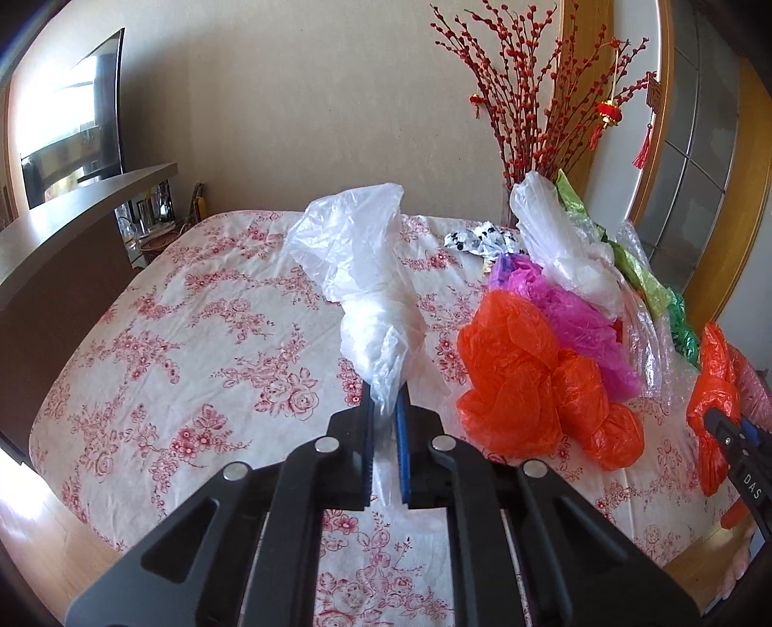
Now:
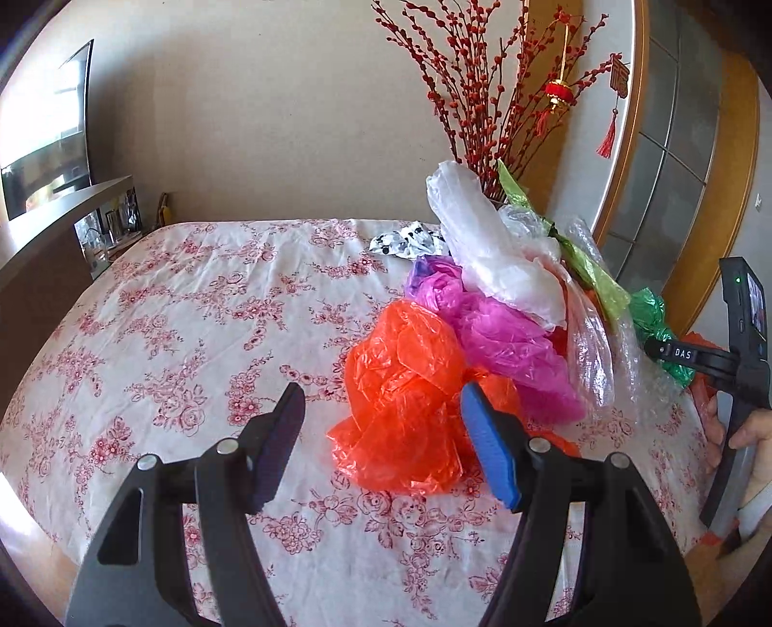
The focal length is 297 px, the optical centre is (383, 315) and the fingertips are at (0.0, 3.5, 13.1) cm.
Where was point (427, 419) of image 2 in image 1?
[538, 390]
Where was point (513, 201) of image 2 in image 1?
[570, 208]
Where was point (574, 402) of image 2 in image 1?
[634, 380]
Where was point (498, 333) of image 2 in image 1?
[579, 321]
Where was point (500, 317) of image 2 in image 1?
[580, 308]
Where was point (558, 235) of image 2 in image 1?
[610, 241]
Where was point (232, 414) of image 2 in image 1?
[349, 395]
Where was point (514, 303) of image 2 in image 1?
[588, 297]
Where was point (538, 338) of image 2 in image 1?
[606, 326]
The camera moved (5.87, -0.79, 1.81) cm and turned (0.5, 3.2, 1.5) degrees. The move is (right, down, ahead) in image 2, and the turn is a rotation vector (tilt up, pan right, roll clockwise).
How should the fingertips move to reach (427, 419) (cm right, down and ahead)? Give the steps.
Match in image 1: (538, 390)
Lens distortion: too large to triangulate
Depth by eye ≈ 12.9 cm
Right of the camera ≈ 2.0 cm
Down from the camera ≈ 4.8 cm
Offset = (right, down, depth) - fingertips = (2.0, 4.8, 12.9) - (0.0, 3.5, 13.1) = (2.0, 1.3, -0.2) cm
If I closed now, would that point be between the fingertips? maybe
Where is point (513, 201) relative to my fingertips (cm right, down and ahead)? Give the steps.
Match in image 1: (570, 208)
Lens distortion: too large to triangulate
Depth by eye ≈ 26.0 cm
Right of the camera ≈ 12.9 cm
Down from the camera ≈ -11.2 cm
Offset = (right, down, depth) - fingertips = (12.9, -11.2, 26.0) - (0.0, 3.5, 13.1) = (12.9, -14.7, 12.9) cm
If I closed now, would that point be between the fingertips? no
